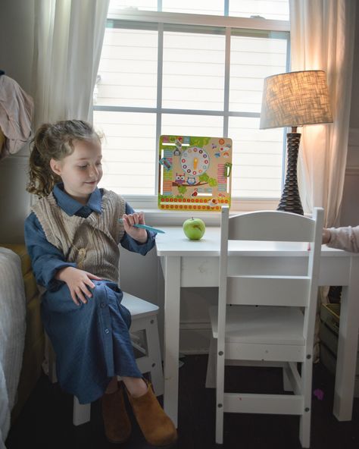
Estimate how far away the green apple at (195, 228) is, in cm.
160.5
